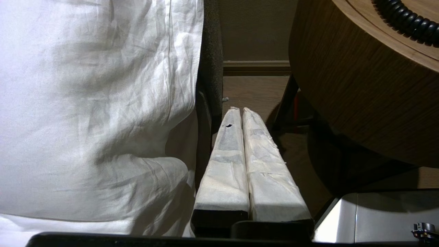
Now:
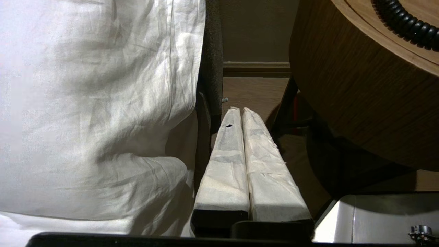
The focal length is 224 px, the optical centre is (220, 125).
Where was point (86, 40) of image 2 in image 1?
[84, 42]
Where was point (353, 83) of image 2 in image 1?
[353, 80]
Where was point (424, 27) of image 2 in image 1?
[424, 23]
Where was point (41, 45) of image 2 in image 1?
[39, 47]
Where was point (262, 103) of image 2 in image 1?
[262, 102]
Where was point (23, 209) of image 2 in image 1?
[23, 211]
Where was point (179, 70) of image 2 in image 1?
[178, 70]
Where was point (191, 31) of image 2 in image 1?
[189, 31]
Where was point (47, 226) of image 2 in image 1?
[48, 228]
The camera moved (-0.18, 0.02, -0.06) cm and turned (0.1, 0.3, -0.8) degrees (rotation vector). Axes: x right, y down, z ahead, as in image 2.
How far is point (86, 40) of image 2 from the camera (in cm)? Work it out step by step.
Match in image 1: (84, 42)
Lens distortion: small
Corrected for the turn = (84, 42) rotated by (-0.1, -0.3, 0.8) degrees = (84, 40)
Disparity in x = 84 - 86 = -2 px, too small to triangulate
Depth by eye: about 16.1 cm
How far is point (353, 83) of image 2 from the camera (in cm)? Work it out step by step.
Match in image 1: (353, 80)
Lens distortion: small
Corrected for the turn = (353, 80) rotated by (-0.1, -0.3, 0.8) degrees = (352, 82)
Disparity in x = 352 - 353 = -1 px, too small to triangulate
Depth by eye: about 25.7 cm
